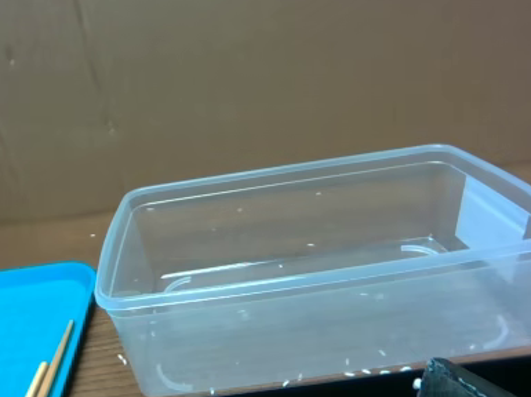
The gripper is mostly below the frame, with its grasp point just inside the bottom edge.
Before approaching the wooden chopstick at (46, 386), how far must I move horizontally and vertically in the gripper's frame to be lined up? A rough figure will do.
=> 122 millimetres to the left; 191 millimetres down
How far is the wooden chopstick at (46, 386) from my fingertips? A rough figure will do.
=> Roughly 293 millimetres
